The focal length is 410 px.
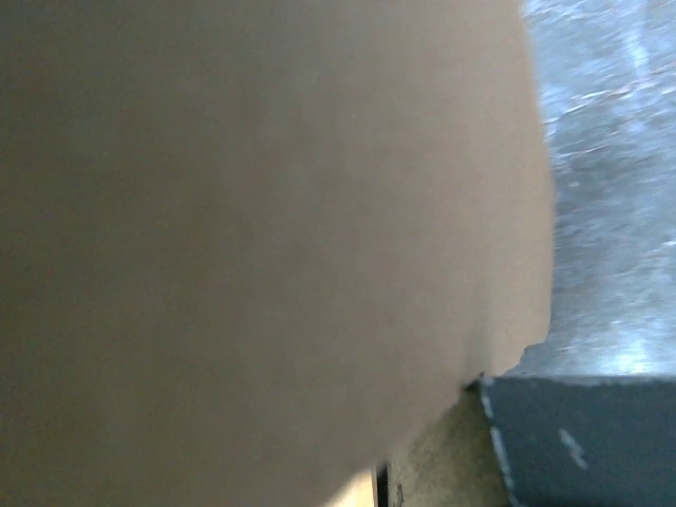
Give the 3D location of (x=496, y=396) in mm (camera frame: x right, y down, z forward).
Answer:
(13, 12, 33)

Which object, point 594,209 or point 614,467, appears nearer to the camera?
point 614,467

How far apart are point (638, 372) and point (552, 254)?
49 mm

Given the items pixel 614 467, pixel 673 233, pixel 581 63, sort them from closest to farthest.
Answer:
1. pixel 614 467
2. pixel 673 233
3. pixel 581 63

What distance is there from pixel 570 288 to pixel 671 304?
30 mm

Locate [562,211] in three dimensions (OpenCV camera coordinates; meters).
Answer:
(0.088, -0.017, 0.160)

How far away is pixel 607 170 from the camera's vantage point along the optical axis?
0.505 ft

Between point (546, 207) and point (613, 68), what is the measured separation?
0.193 ft

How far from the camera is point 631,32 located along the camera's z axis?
0.156 metres

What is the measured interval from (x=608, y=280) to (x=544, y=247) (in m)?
0.025

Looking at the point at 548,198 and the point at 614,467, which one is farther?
the point at 548,198

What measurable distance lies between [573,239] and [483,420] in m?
0.148

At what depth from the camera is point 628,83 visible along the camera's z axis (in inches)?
6.06

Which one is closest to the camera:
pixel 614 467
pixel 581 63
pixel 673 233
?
pixel 614 467

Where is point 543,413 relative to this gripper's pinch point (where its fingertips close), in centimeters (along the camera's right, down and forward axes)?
(1.9, -0.6, -11.7)

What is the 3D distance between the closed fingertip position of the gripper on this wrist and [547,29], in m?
0.146

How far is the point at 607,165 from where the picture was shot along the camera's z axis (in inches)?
6.07

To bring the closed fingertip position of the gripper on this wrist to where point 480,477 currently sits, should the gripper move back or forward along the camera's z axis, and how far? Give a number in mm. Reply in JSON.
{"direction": "back", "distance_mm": 117}

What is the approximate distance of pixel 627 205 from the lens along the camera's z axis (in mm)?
149

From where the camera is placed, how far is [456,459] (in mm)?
38

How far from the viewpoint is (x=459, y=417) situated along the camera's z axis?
0.038m

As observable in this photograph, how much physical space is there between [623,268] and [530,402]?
14.4 cm

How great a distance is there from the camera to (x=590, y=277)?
0.152m

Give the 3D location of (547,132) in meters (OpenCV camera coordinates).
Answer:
(0.086, -0.049, 0.166)

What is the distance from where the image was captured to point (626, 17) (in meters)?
0.157

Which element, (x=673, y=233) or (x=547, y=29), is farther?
(x=547, y=29)
